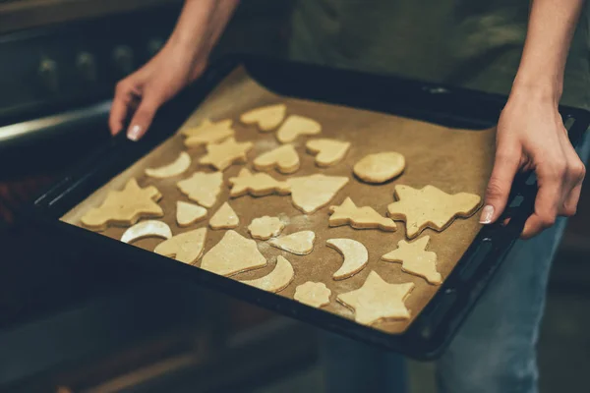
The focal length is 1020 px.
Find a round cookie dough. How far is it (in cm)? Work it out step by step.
Position in the image: (380, 167)
Edge pixels: (354, 172), (404, 161)
Size in the image = sqrt((404 - 354)^2 + (172 - 161)^2) = 51 px
Actual size ≈ 5.7 cm
Distance = focal length * actual size / size in the image = 1020 * 5.7 / 51 = 114.0 cm
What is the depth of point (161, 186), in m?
1.175
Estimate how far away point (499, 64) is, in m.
1.157
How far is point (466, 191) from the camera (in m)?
1.095
